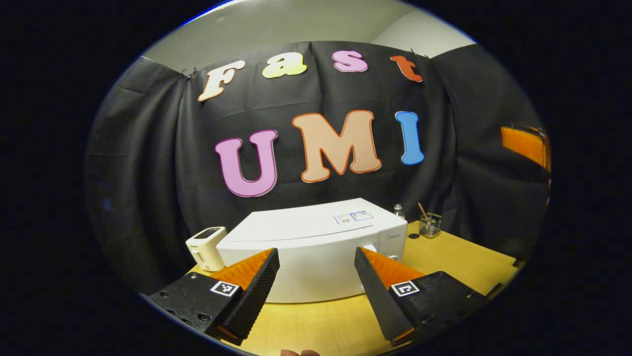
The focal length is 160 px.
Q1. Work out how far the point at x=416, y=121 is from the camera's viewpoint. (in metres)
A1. approximately 0.635 meters

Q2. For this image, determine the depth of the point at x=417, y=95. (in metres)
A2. approximately 0.633 meters

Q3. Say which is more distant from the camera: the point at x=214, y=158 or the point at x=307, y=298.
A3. the point at x=214, y=158

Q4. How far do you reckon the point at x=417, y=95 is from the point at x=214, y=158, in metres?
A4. approximately 1.136 meters

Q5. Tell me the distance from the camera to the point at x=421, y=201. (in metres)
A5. approximately 0.661 meters

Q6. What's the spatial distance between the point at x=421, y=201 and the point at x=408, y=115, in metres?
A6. approximately 0.497 meters

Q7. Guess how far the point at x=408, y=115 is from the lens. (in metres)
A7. approximately 0.629 meters

